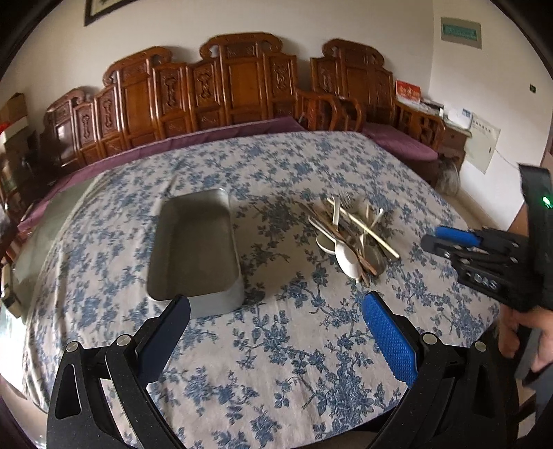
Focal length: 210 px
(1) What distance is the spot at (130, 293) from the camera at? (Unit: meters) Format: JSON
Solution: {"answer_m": 0.268}
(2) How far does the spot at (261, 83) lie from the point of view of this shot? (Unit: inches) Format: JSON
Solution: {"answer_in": 43.0}
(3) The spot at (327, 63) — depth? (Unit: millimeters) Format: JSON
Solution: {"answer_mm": 1077}
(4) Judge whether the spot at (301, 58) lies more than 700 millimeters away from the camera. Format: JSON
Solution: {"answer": true}
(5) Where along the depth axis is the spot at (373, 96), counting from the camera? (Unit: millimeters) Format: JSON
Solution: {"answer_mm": 1234}
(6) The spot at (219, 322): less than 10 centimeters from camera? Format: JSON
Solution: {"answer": false}
